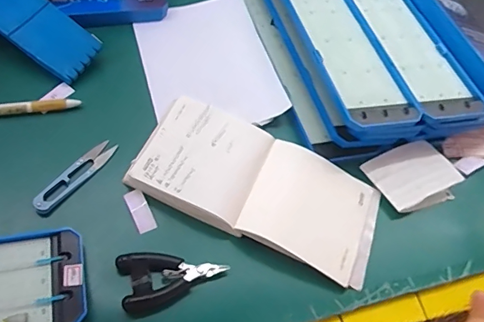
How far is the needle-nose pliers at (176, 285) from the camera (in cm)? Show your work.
Opposite edges: (131, 282), (230, 268)
Real size parallel to the image plane ≈ 8.9 cm
Size in pixels = √((230 - 131)² + (282 - 268)²) = 100 px
Focal length ≈ 440 px
Depth = focal length · real size / size in pixels = 440 · 8.9 / 100 = 39.2 cm
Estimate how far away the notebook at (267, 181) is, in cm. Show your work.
Opposite edges: (145, 141), (371, 245)
Real size parallel to the image plane ≈ 25.3 cm
Size in pixels = √((371 - 145)² + (245 - 141)²) = 249 px
Depth = focal length · real size / size in pixels = 440 · 25.3 / 249 = 44.7 cm
